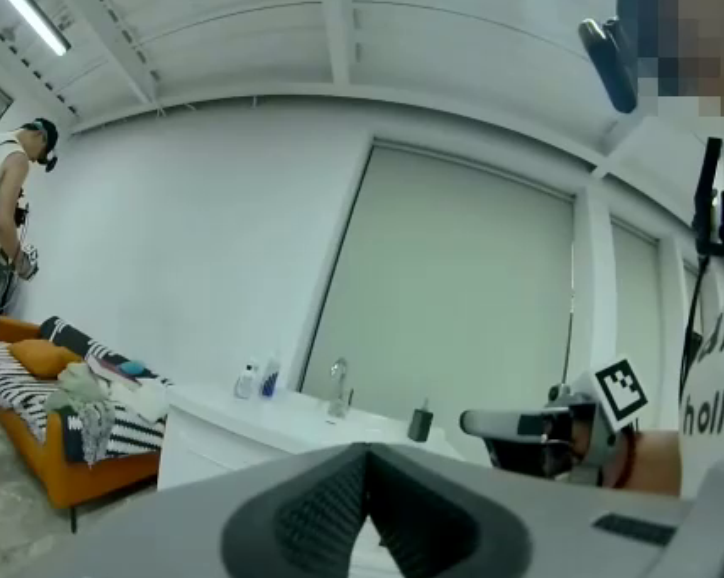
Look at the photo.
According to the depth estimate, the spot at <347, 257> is 1.51 m from the camera.
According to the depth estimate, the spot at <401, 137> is 1.70 m from the camera.
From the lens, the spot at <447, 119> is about 1.63 m away.
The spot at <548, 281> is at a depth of 1.42 m.
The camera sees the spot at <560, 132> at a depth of 1.35 m.
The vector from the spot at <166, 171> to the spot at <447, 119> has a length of 2.13 m.
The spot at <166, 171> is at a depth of 1.65 m.
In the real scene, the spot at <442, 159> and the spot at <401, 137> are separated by 0.33 m, point to point.
